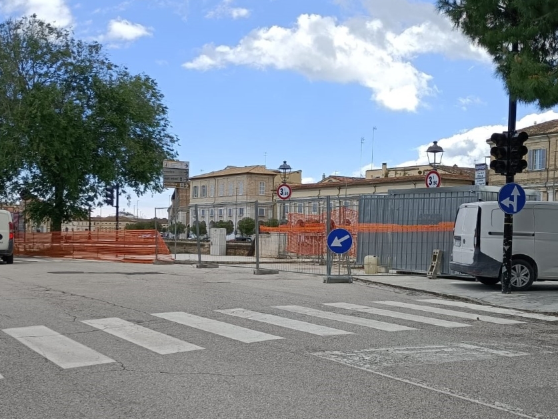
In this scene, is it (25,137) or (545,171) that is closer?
(25,137)

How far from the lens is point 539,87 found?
1220cm

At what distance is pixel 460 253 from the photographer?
16354 millimetres

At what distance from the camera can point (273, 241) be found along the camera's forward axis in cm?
2545

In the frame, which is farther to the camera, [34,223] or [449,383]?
[34,223]

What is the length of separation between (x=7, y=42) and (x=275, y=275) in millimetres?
23326

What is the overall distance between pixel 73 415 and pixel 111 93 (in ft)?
111

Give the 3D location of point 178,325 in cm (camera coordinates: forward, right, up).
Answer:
(968, -138, -158)

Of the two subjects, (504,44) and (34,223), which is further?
(34,223)

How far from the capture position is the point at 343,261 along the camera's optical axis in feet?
74.3

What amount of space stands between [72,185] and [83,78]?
576 cm

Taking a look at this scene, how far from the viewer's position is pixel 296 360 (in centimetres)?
738

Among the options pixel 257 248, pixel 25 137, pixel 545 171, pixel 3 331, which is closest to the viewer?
pixel 3 331

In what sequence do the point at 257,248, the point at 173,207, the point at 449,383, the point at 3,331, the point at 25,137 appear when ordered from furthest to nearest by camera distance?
the point at 25,137 → the point at 173,207 → the point at 257,248 → the point at 3,331 → the point at 449,383

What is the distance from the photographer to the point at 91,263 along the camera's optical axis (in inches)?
1037

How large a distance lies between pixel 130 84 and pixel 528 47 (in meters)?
29.4

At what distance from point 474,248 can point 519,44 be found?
4.54 m

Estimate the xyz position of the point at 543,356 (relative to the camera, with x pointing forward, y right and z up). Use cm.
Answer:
(807, 289, -162)

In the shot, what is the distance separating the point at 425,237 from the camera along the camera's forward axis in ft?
65.7

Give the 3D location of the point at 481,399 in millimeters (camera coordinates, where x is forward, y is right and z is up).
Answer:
(5939, 1642, -1544)

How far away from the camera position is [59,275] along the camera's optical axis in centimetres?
1886

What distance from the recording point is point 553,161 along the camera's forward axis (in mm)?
69075

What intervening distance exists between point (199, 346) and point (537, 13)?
882 cm
